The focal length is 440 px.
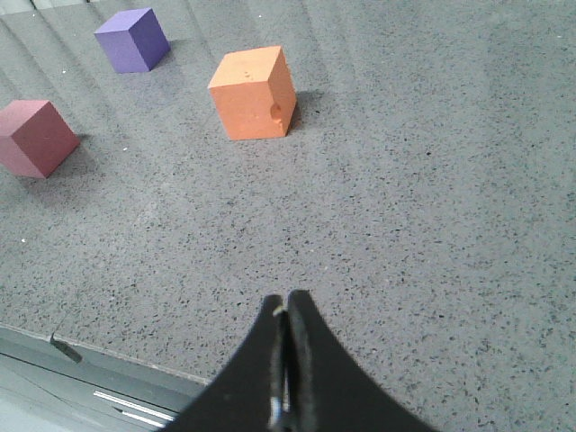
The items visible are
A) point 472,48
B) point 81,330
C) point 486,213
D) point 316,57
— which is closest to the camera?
point 486,213

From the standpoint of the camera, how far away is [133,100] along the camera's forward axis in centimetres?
55.4

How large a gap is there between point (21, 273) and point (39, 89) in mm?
375

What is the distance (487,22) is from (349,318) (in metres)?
0.36

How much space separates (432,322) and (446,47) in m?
0.31

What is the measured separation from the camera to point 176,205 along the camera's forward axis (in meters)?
0.40

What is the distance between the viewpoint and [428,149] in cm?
36.0

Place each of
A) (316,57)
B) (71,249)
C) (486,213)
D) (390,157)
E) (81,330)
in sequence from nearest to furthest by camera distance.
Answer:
(486,213)
(81,330)
(390,157)
(71,249)
(316,57)

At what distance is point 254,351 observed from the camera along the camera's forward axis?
84 mm

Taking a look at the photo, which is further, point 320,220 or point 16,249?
point 16,249

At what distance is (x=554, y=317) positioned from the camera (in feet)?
0.81

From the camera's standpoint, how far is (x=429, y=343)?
0.833 ft

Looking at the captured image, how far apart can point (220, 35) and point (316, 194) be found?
1.206 feet

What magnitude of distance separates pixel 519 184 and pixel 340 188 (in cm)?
12.7

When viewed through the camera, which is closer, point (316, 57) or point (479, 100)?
point (479, 100)

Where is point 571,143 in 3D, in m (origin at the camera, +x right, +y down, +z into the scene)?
(0.209, -0.045, 0.327)

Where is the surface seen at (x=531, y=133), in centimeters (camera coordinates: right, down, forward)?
(19.0, -5.5, 34.4)

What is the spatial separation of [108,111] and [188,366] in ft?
1.25

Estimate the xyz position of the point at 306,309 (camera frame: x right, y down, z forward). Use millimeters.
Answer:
(5, 24, 101)

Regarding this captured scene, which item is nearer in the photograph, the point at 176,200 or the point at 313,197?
the point at 313,197

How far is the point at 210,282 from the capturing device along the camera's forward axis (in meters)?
0.33

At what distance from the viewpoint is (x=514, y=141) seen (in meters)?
0.34

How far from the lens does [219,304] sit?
0.31 metres
